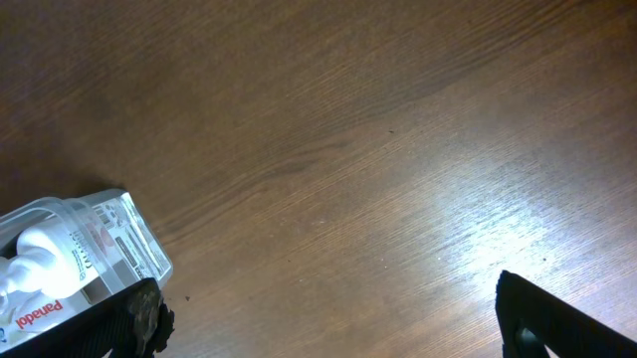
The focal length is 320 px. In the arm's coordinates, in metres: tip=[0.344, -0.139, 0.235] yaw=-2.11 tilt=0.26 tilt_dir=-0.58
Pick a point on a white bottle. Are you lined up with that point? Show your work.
White bottle: pixel (52, 268)
Where the gripper would land: (313, 173)
Error right in the picture ≈ -0.199 m
Error up in the picture ≈ -0.059 m
Picture right, in the arm's axes = (cos(yaw), sin(yaw)) = (cos(-2.11), sin(-2.11)) = (-0.513, -0.858)
Picture up, in the arm's axes = (-sin(yaw), cos(yaw)) = (0.858, -0.513)
Move = error right × picture right + error up × picture up = -0.199 × (-0.513, -0.858) + (-0.059) × (0.858, -0.513) = (0.051, 0.201) m
Goal = tip + move = (0.344, -0.139) + (0.051, 0.201) = (0.395, 0.062) m
Length of the move = √(0.051² + 0.201²) = 0.207 m
Lined up (within 0.02 m)? 0.207 ≥ 0.02, so no
